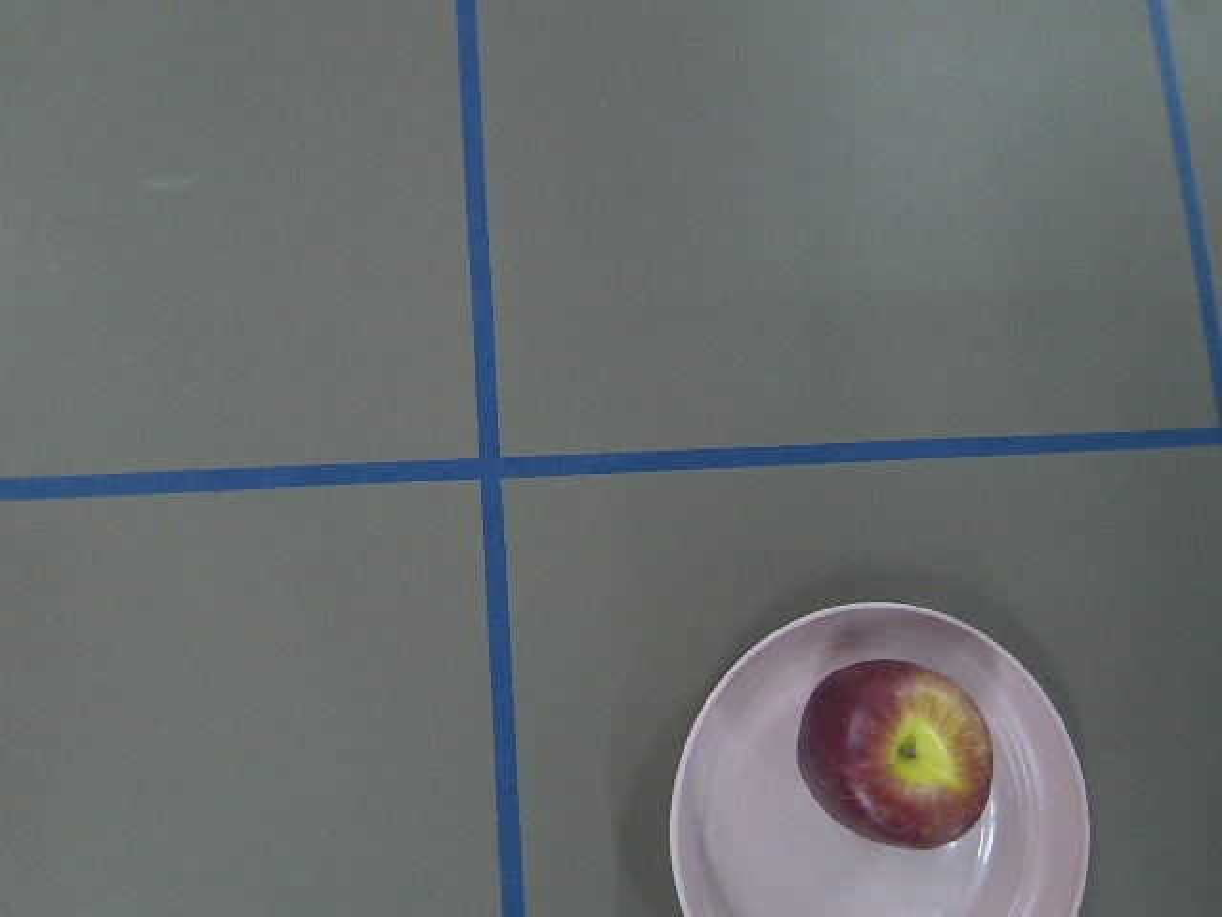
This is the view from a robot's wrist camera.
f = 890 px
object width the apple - 3 in
